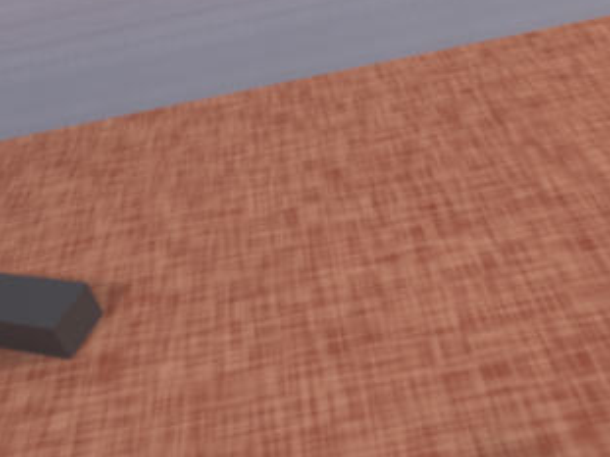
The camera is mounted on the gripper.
A straight line from the surface at 518,12 to the block located at 22,312 would be 50 centimetres long.
Relative to the camera, the surface at 210,42 sits at a depth of 62 centimetres.
The image puts the block located at 22,312 at a depth of 34 centimetres.
Checking the surface at 518,12 against the surface at 295,208, the one with less depth is the surface at 295,208.
The estimated depth of the surface at 150,393 from the camera is 32 centimetres.
The actual distance between the surface at 210,42 and the surface at 252,405 is close to 40 centimetres.
In the real scene, the surface at 150,393 and the surface at 383,48 are separated by 42 centimetres, point to point.
